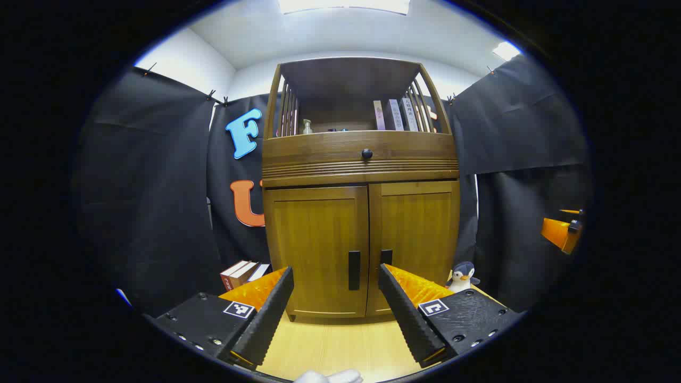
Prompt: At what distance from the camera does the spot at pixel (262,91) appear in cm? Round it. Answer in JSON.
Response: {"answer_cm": 90}

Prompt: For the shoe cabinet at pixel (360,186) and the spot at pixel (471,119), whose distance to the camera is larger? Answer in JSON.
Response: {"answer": "spot at pixel (471,119)"}

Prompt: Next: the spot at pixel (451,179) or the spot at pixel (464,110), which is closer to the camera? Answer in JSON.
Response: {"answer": "spot at pixel (451,179)"}

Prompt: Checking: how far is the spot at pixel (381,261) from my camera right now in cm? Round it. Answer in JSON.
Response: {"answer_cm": 40}

